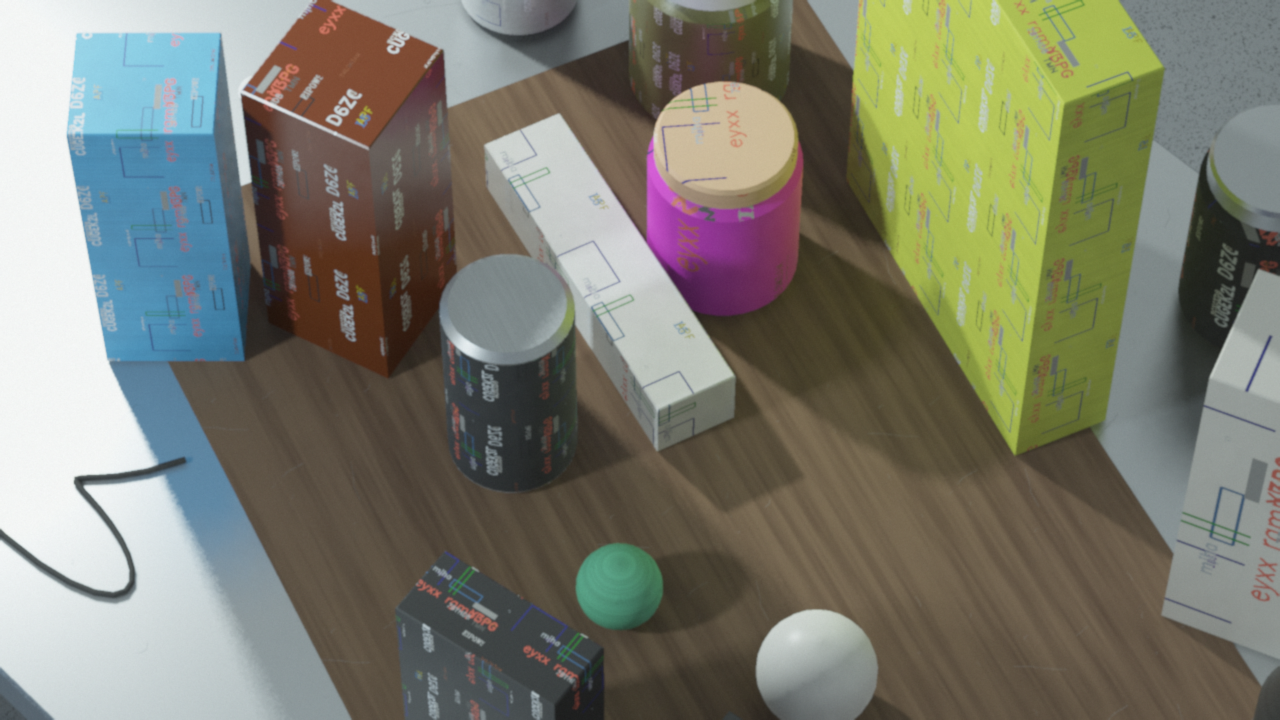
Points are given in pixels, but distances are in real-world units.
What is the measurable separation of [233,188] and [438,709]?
318 millimetres

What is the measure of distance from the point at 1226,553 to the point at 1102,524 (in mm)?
110

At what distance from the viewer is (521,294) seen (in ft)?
6.585

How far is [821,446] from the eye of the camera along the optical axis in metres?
2.103

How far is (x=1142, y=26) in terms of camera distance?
123.07 inches

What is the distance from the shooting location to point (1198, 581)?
200.8 cm

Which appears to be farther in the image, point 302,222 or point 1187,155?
point 1187,155

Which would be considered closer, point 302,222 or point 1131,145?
point 1131,145

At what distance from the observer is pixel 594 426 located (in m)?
2.110

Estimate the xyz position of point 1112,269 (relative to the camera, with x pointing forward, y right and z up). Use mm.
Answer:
(1996, 229, 44)

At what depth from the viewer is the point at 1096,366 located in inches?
81.26

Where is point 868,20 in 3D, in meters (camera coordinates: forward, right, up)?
(2.075, 0.115, 0.171)

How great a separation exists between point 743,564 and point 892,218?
212 millimetres

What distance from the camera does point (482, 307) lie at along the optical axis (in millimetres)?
2003

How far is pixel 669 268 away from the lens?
6.982ft

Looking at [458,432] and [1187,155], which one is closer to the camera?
[458,432]

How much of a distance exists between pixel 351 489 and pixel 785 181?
0.884 ft
